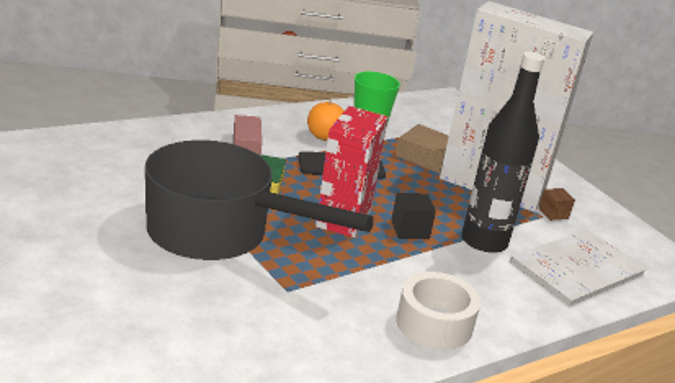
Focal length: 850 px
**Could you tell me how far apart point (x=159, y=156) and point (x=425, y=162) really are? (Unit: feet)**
1.6 ft

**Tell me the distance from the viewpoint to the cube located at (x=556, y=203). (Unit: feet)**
4.5 ft

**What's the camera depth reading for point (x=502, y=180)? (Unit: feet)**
4.0 ft

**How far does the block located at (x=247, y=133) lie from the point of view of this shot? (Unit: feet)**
4.7 ft

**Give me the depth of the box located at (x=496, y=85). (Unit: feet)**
4.4 ft

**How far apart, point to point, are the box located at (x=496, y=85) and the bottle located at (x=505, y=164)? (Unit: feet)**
0.6 ft

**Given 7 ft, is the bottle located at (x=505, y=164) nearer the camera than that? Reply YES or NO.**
YES

